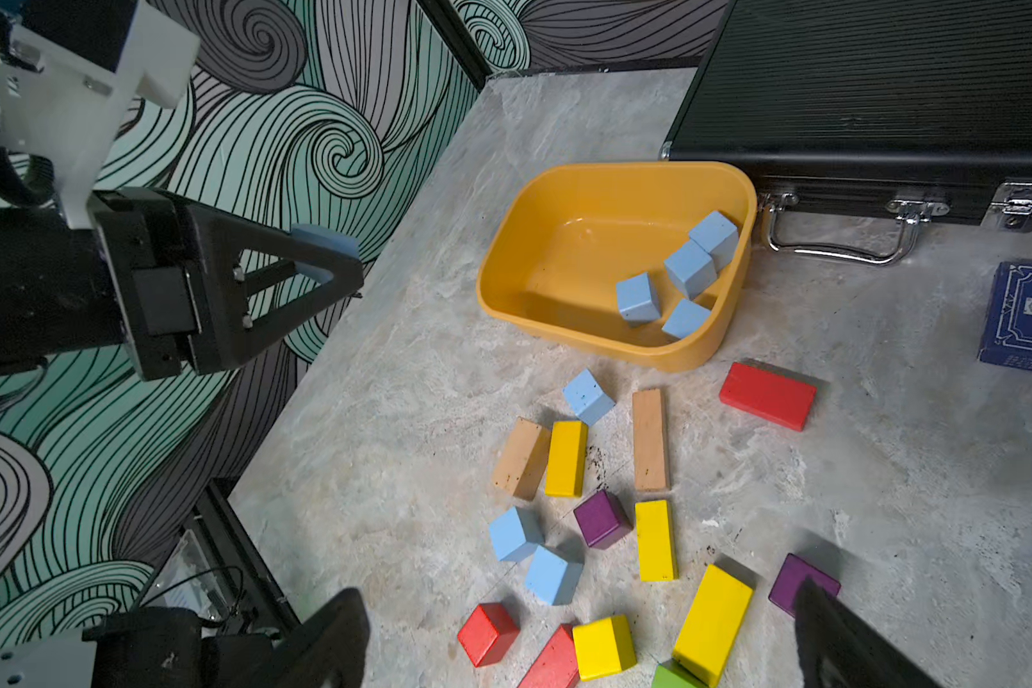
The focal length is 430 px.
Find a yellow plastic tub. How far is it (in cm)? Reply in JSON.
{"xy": [595, 224], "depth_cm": 46.6}
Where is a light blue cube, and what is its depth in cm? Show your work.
Pixel: (553, 576)
Edges: (529, 568), (575, 587)
Span in the image = sqrt((575 - 529)^2 + (587 - 568)^2) = 50 px
Physical span: about 3.7 cm
Depth = focal length * physical span / span in the image = 430 * 3.7 / 50 = 31.8 cm
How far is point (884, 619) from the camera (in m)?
0.250
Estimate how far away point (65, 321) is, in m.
0.170
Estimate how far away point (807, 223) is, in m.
0.362
